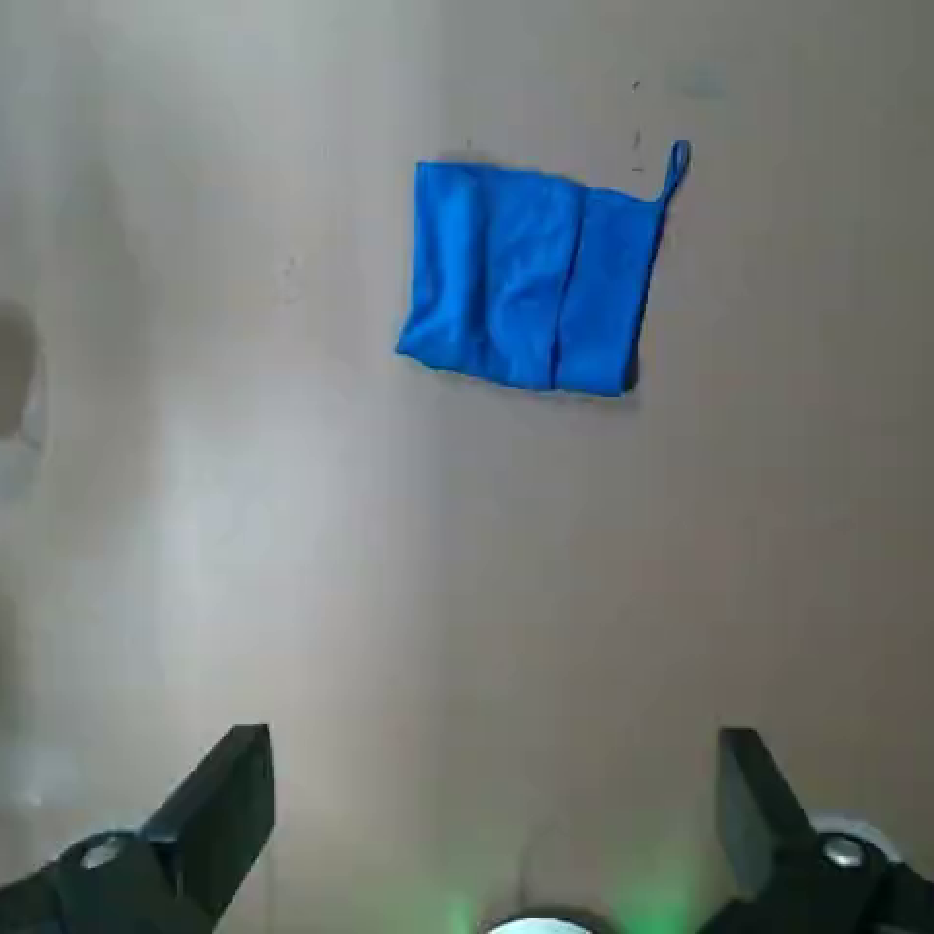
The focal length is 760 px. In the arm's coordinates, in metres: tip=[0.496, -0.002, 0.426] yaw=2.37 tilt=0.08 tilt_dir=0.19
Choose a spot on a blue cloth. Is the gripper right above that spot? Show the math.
Blue cloth: pixel (532, 263)
Going straight down, the gripper lands at: (559, 439)
Error right in the image: about -0.018 m
Error up in the image: about 0.129 m
Image right, in the arm's axes = (cos(yaw), sin(yaw)) = (cos(2.37), sin(2.37)) = (-0.717, 0.697)
Image up, in the arm's axes = (-sin(yaw), cos(yaw)) = (-0.697, -0.717)
Move = error right * image right + error up * image up = -0.018 * (-0.717, 0.697) + 0.129 * (-0.697, -0.717) = (-0.077, -0.105) m
New position = tip + move = (0.496, -0.002) + (-0.077, -0.105) = (0.419, -0.107) m
Length of the move = sqrt((-0.077)^2 + (-0.105)^2) = 0.130 m
Lined up (within 0.02 m)? 0.130 >= 0.02, so no
